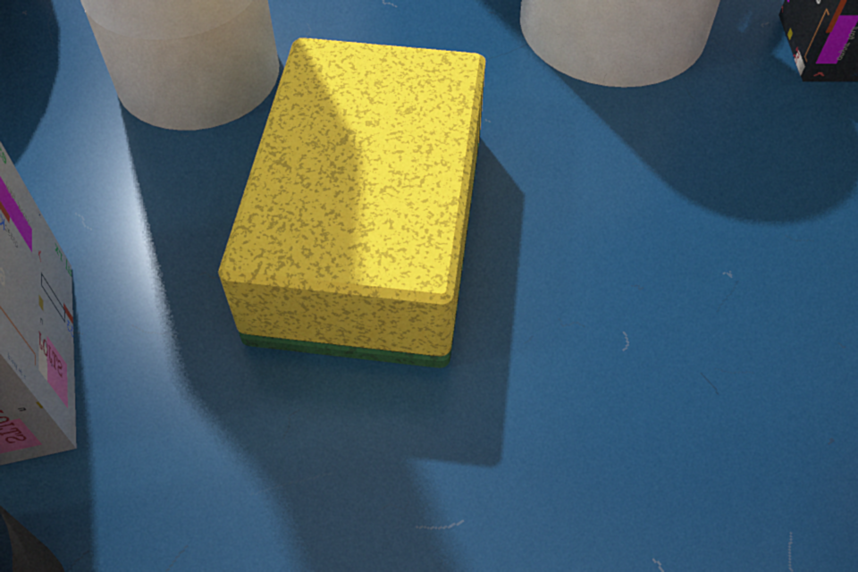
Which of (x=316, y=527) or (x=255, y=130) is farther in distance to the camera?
(x=255, y=130)

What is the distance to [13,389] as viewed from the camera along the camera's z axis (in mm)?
210

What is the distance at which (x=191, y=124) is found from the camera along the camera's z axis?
0.307m

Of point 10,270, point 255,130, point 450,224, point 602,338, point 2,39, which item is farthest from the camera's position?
point 2,39

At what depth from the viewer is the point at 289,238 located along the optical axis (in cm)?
23.6

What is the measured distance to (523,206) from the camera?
0.950ft

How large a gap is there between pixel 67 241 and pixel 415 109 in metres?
0.119

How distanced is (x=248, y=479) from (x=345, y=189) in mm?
83

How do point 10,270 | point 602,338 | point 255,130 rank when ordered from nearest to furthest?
point 10,270 < point 602,338 < point 255,130

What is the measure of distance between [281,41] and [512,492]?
0.196 metres

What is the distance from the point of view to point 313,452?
0.788ft

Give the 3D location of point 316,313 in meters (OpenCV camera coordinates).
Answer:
(-0.030, 0.007, 0.238)

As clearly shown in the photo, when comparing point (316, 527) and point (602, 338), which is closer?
point (316, 527)

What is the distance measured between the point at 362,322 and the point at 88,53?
174mm

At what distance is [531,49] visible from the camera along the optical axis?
333 millimetres

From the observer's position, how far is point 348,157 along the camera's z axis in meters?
0.252

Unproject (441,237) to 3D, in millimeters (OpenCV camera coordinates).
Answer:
(3, -13, 236)

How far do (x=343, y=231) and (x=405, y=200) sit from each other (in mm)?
20

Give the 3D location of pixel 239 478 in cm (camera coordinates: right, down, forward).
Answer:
(-5.1, 5.2, 23.6)

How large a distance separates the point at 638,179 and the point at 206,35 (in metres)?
0.149

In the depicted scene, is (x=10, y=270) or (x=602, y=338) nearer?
(x=10, y=270)

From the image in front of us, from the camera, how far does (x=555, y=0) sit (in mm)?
306

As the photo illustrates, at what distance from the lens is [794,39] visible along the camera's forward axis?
0.329m
